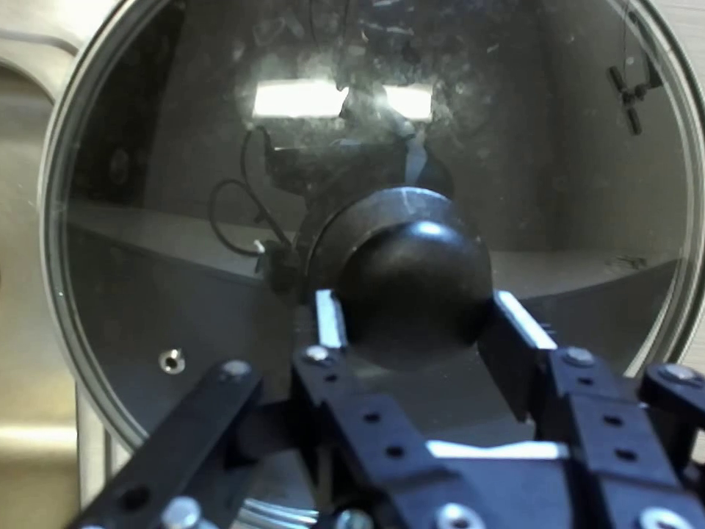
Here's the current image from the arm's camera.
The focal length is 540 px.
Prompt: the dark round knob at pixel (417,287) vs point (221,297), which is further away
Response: point (221,297)

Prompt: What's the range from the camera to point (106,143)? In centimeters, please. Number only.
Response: 19.6

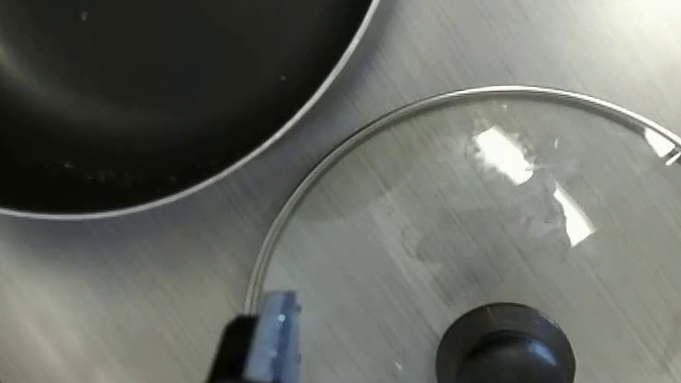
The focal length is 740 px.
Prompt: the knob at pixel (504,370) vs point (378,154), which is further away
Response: point (378,154)

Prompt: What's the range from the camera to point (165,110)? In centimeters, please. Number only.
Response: 37.3

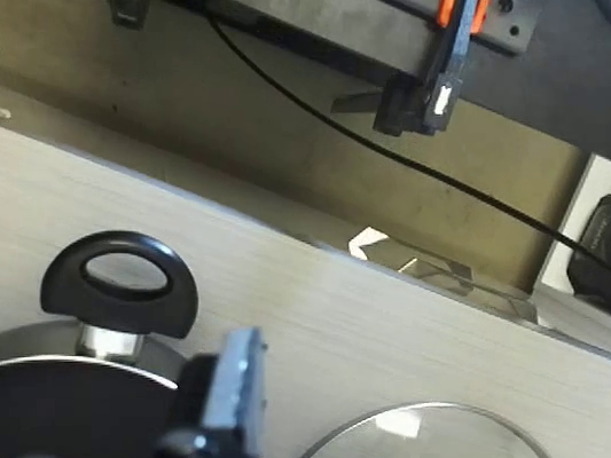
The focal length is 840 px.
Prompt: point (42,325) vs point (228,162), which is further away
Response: point (228,162)

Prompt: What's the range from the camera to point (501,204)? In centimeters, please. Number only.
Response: 145.9

